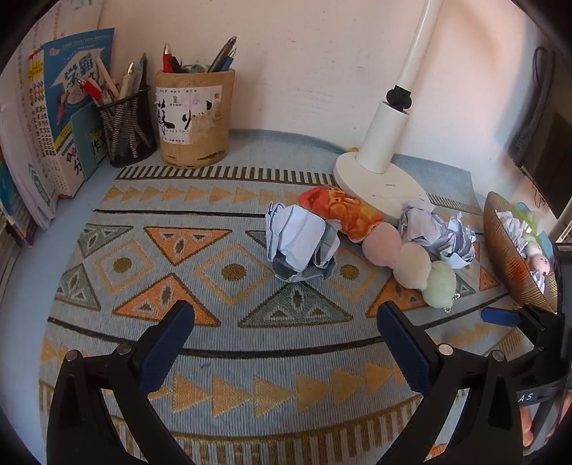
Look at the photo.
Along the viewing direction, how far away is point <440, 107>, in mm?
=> ~271mm
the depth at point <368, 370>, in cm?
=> ~13.3cm
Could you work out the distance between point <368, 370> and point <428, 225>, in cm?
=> ~15.2cm
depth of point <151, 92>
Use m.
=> ~0.219m
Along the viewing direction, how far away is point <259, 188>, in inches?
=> ~9.5in
